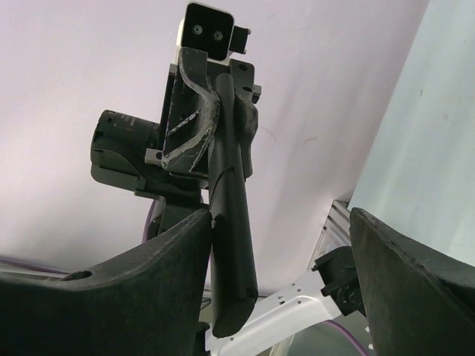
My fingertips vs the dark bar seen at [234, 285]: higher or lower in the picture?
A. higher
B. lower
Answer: A
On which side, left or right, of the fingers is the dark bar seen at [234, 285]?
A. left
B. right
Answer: A
